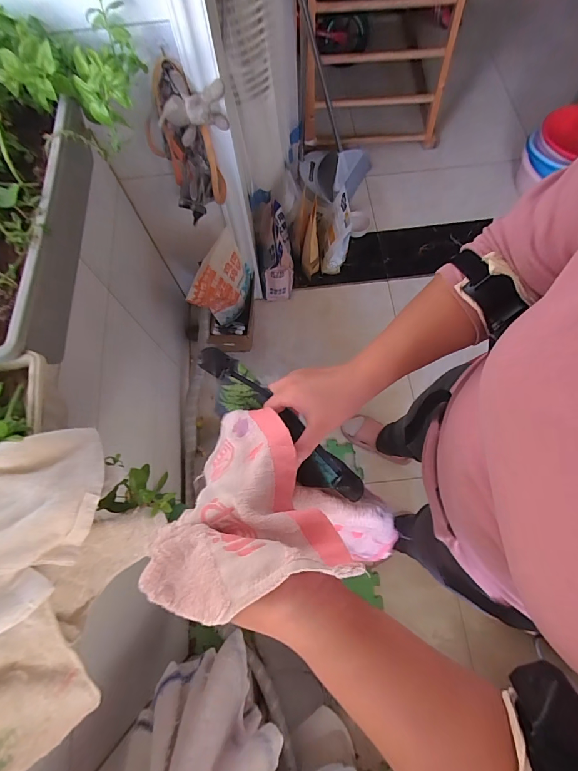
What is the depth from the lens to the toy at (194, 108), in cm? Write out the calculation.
Edge pixels: (158, 121), (222, 98)
Real span parallel to the image plane ≈ 14.1 cm
Span in pixels = √((222 − 158)² + (121 − 98)²) = 68 px
Focal length ≈ 360 px
Depth = focal length × real span ÷ span in pixels = 360 × 14.1 ÷ 68 = 74.6 cm
